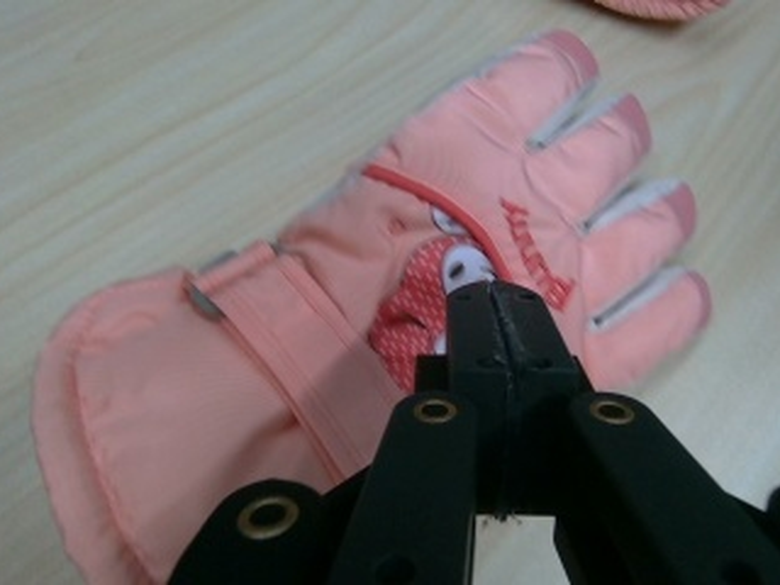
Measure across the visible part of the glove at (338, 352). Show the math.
Actual size ≈ 16.5 cm
Endpoints: (57, 518), (620, 186)
Size in pixels = √((620 - 57)² + (518 - 186)²) = 654 px
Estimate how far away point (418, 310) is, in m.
0.139
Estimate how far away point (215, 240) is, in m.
0.180
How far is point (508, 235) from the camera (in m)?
0.141
